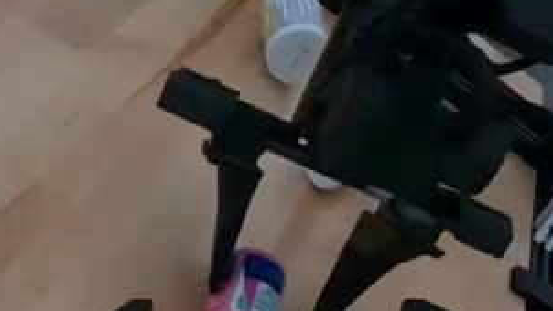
Give the depth of the spot at (444,161) relative to the camera.
[A] 24 centimetres
[B] 44 centimetres

A

Give the depth of the spot at (422,242) relative to the camera.
[A] 18 centimetres
[B] 28 centimetres

B

Give the depth of the spot at (162,306) relative to the camera.
[A] 46 centimetres
[B] 102 centimetres
[C] 31 centimetres
[D] 69 centimetres

C

Give the depth of the spot at (96,293) relative to the camera.
[A] 58 centimetres
[B] 29 centimetres
[C] 15 centimetres
[D] 114 centimetres

B

Give the depth of the spot at (116,182) relative to the camera.
[A] 55 centimetres
[B] 22 centimetres
[C] 35 centimetres

C

Give the depth of the spot at (222,174) relative to the camera.
[A] 10 centimetres
[B] 28 centimetres
[C] 46 centimetres
[D] 17 centimetres

B

Distance between the spot at (422,242) and the spot at (174,150) please
[A] 32 centimetres
[B] 18 centimetres

B

How far does the camera sit from the spot at (174,150)?
[A] 39 centimetres
[B] 15 centimetres
[C] 24 centimetres

A

